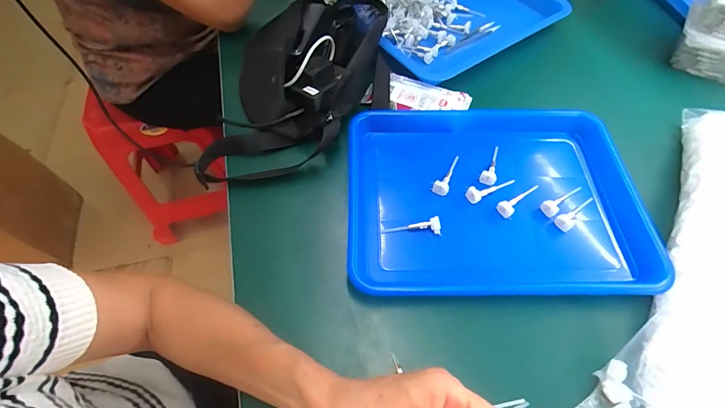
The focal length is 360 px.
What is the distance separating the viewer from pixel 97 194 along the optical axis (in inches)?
55.87

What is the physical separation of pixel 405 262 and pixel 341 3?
449mm

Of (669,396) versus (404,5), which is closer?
(669,396)

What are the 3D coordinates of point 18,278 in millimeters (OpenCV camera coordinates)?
(-227, 49, 234)

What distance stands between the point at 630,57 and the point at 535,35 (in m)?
0.172

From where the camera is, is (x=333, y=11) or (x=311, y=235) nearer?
(x=311, y=235)

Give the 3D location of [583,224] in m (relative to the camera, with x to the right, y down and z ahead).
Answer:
(0.258, 0.024, 0.416)

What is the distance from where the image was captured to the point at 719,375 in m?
0.329

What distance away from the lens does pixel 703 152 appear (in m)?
0.425

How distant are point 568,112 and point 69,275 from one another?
0.567 meters

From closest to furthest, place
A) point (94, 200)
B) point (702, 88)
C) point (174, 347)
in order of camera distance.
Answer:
point (174, 347) → point (702, 88) → point (94, 200)

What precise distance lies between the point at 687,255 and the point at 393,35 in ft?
1.603

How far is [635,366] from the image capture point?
32.4 centimetres

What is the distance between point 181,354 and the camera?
31.2cm

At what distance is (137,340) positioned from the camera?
12.45 inches

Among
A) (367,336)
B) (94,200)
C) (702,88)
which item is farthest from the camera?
(94,200)

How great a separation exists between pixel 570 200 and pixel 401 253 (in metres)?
0.220

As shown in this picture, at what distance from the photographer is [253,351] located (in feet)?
0.902

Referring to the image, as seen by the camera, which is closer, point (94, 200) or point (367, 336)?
point (367, 336)

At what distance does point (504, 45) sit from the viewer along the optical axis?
58.2 cm

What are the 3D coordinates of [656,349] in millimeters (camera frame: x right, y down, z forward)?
(279, 138, 338)

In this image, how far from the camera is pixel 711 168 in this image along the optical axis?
40.7 centimetres

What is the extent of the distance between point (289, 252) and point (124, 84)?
0.569 m
